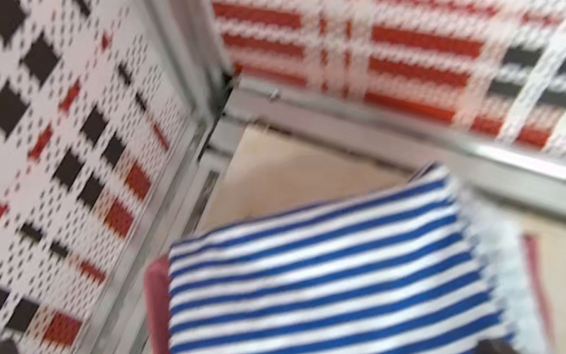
**Question:** What's the distance to the spot at (26, 58) from the camera position, in millimeters? Format: JSON
**Answer:** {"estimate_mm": 218}

**Question:** Identify the one closer to the camera: the spot at (249, 226) or the spot at (300, 103). Format: JSON
**Answer:** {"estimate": "spot at (249, 226)"}

**Question:** Which sits further from the lens, the spot at (112, 81) or the spot at (525, 343)? Format: JSON
**Answer:** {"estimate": "spot at (112, 81)"}

**Question:** So how far away from us is the spot at (443, 242) in this picture, in millimeters? Format: JSON
**Answer:** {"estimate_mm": 247}

**Question:** How far is the spot at (536, 6) away from the spot at (26, 58), in millimeters? Format: JSON
**Answer:** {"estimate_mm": 264}

**Question:** Need depth of the spot at (536, 6) from the camera. (in millimeters) Format: JSON
**Answer:** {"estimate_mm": 253}

**Question:** Now find how far the spot at (525, 343) is from the spot at (443, 242). (in millimeters) Format: JSON
**Answer:** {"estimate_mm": 54}

**Question:** If I drew a straight line from the spot at (112, 81) to the spot at (249, 226), how long would it be, in millimeters? Format: JSON
**Answer:** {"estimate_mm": 124}

